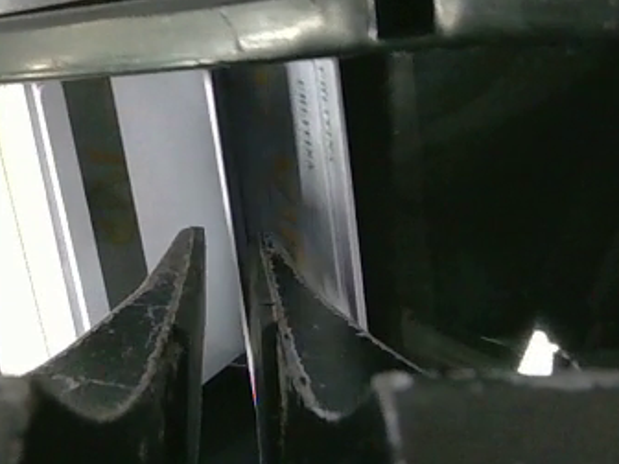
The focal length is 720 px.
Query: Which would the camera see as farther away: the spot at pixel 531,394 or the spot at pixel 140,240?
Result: The spot at pixel 140,240.
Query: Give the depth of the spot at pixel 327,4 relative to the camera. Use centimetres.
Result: 8.3 cm.
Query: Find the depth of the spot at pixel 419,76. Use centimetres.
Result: 15.8 cm.
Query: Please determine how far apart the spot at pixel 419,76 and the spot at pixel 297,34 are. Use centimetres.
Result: 7.7 cm.
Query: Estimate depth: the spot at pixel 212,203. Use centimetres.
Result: 18.2 cm.
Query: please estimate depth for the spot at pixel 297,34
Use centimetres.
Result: 8.6 cm.
